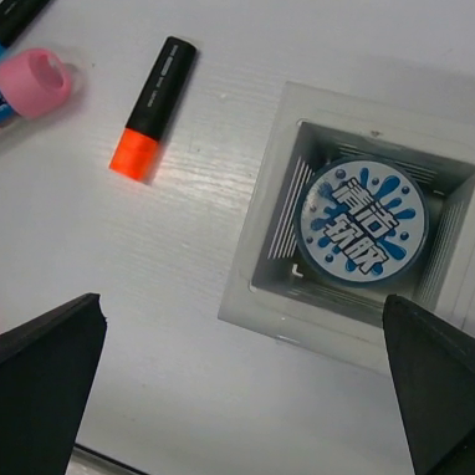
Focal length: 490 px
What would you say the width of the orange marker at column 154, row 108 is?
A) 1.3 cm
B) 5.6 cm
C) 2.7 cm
C)
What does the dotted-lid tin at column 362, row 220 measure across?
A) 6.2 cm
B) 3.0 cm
A)
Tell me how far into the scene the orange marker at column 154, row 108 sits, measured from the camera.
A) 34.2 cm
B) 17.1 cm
A)
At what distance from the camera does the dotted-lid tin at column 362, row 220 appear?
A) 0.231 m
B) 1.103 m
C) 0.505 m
A)
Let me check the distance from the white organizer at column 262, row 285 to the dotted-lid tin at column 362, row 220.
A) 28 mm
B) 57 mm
B)
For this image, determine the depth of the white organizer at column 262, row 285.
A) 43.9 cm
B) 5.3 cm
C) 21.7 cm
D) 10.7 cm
C)
